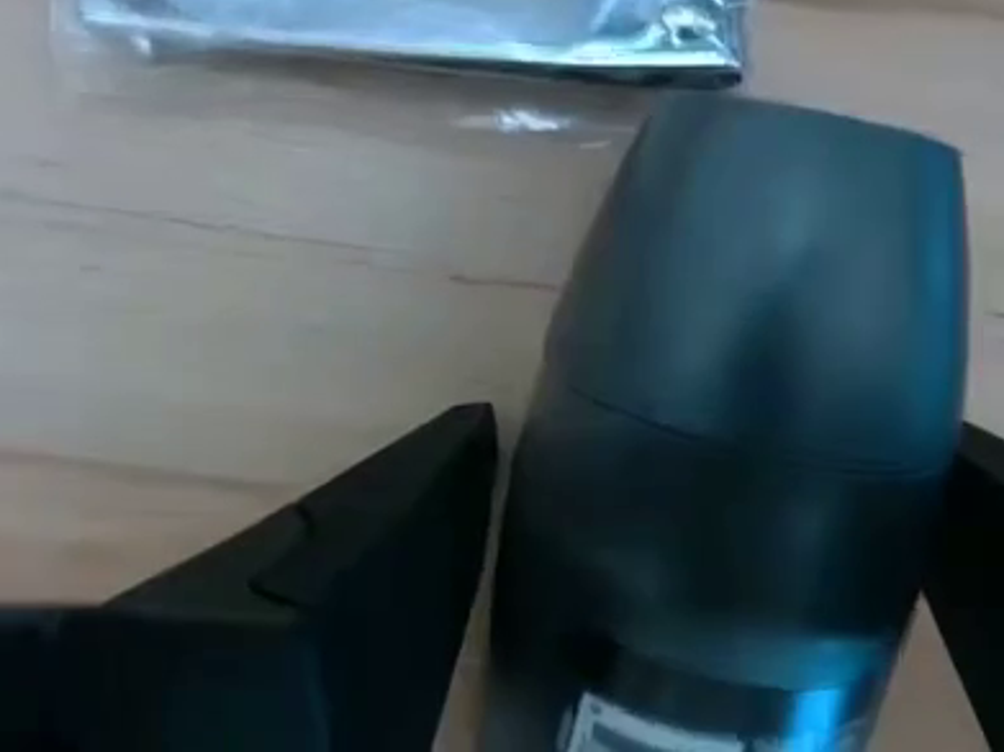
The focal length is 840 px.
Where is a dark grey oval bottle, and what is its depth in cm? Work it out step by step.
Position in the image: (735, 452)
Edge pixels: (530, 411), (941, 479)
Span in the image = sqrt((941 - 530)^2 + (479 - 411)^2) = 417 px
Physical span ≈ 4.1 cm
Depth = focal length * physical span / span in the image = 840 * 4.1 / 417 = 8.3 cm
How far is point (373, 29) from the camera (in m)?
0.10
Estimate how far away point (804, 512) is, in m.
0.08
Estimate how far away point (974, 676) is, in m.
0.09
